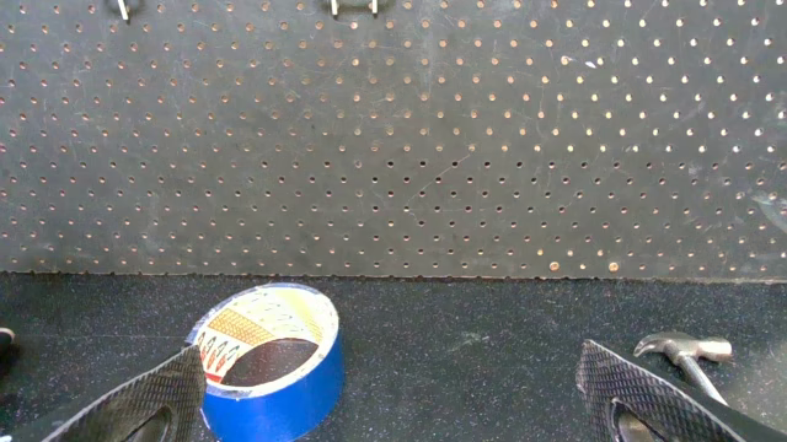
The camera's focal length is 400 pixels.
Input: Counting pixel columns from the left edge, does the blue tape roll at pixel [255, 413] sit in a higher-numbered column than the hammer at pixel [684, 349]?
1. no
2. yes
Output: 1. no
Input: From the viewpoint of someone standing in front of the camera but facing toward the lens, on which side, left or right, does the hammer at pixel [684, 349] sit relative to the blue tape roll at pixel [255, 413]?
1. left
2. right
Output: 1. left
